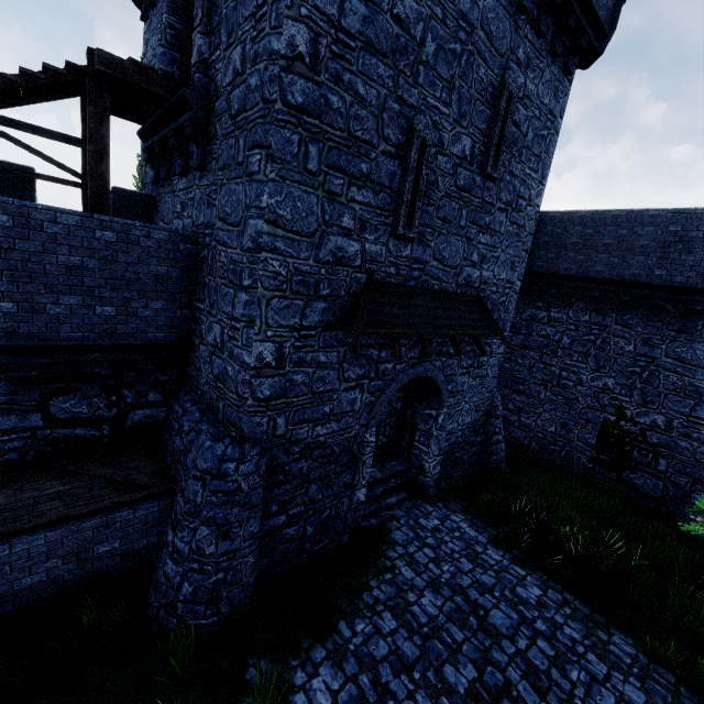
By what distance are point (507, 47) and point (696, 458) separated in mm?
14155

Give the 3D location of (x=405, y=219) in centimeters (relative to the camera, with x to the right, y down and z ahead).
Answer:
(115, -286, 758)

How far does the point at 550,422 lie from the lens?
1565cm

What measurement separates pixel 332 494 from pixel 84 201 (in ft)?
30.0

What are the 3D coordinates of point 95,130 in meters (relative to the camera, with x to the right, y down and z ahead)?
(-5.23, -4.51, 7.16)

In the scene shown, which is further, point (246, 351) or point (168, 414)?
point (168, 414)

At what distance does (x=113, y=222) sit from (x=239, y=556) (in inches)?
269

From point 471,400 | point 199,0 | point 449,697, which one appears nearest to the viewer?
point 449,697

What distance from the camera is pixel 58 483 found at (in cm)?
707

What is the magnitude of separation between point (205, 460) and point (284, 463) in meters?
1.60

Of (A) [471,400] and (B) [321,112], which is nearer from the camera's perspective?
(B) [321,112]

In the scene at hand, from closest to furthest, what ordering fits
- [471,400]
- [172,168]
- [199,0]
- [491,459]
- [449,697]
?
[449,697], [199,0], [172,168], [471,400], [491,459]

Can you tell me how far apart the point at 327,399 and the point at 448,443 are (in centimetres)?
591

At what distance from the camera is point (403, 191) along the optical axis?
7379 millimetres

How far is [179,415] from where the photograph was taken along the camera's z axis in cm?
800

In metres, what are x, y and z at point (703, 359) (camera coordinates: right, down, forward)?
(11.93, 0.24, 11.95)

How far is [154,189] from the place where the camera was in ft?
35.6

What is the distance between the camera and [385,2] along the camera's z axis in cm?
608

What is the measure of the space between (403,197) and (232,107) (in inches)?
142

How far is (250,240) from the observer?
605cm

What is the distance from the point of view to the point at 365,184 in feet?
22.4

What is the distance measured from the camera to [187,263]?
8023mm

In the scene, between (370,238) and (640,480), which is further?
(640,480)
